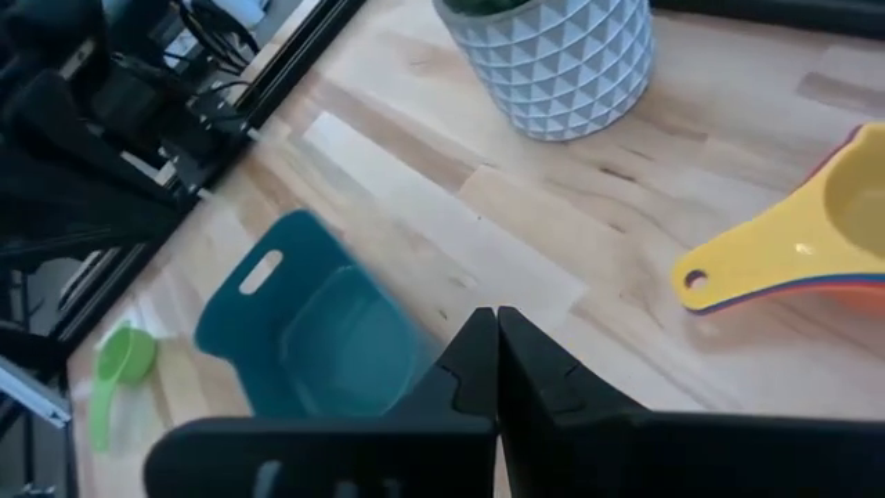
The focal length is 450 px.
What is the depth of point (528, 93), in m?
0.320
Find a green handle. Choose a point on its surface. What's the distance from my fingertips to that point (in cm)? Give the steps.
Where the fingertips would meet: at (491, 329), depth: about 10.9 cm
Green handle: at (103, 392), depth: about 50.2 cm
Forward = object depth - fingertip depth = 50.2 - 10.9 = 39.3 cm
Right of the fingertips: about -40.2 cm
Down from the fingertips: about 13.9 cm
Distance = sqrt(forward^2 + right^2 + down^2) = sqrt(39.3^2 + (-40.2)^2 + 13.9^2) = 57.9 cm
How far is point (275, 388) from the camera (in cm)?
38.0
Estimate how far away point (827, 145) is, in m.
0.269
